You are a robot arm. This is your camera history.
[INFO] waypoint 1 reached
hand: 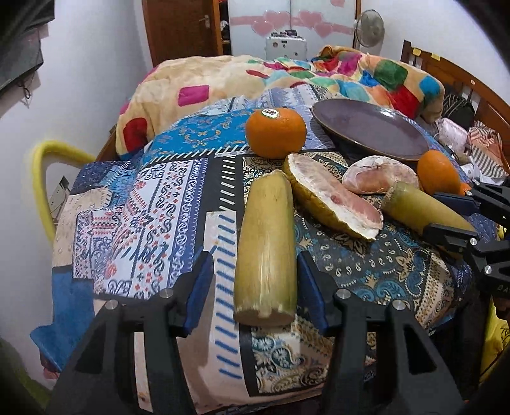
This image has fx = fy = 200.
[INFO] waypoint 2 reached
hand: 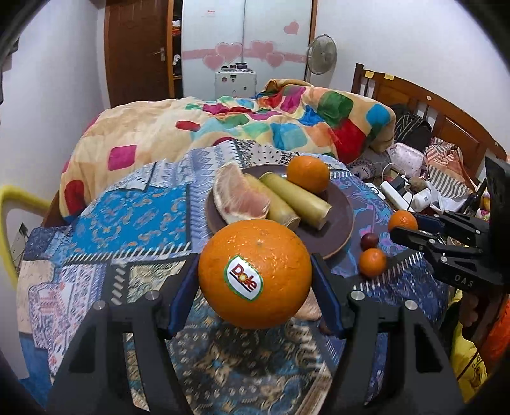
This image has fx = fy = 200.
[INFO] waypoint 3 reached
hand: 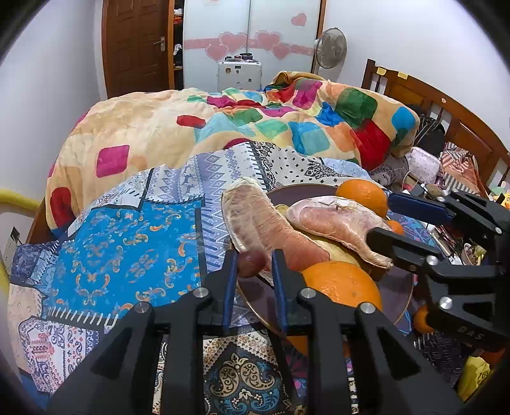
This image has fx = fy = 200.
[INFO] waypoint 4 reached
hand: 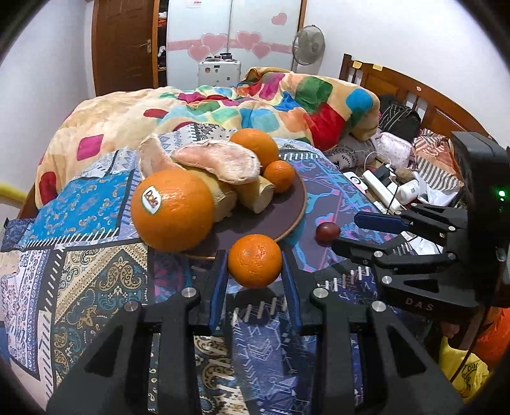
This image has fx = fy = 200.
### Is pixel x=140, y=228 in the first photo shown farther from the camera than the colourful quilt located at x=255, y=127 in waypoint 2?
No

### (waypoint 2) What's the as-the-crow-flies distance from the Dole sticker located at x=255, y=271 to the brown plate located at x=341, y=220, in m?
0.19

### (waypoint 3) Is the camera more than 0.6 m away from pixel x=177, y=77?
Yes

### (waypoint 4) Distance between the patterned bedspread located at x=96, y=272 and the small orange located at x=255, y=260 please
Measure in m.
0.16

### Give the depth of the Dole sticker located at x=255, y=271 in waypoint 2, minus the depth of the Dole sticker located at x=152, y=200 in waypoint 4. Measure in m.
-0.03

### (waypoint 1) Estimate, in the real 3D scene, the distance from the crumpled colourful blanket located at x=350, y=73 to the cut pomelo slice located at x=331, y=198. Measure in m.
0.91

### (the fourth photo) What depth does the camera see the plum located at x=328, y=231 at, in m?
0.18

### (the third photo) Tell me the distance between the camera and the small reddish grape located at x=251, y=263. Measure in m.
0.12

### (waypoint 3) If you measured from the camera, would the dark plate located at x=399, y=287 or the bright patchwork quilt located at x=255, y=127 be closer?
dark plate

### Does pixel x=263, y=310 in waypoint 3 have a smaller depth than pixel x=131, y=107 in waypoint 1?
Yes

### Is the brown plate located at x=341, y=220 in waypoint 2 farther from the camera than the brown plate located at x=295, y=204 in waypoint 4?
Yes

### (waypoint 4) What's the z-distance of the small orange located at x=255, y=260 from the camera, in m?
0.10

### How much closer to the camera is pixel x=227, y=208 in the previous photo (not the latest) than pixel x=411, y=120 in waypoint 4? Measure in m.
0.56

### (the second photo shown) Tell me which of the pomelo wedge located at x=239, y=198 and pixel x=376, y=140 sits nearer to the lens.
pomelo wedge located at x=239, y=198

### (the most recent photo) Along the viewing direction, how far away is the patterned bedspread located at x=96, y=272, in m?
0.14

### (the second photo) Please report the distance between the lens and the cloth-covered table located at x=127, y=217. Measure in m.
0.24

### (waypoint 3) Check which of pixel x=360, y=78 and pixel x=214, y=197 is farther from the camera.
pixel x=360, y=78

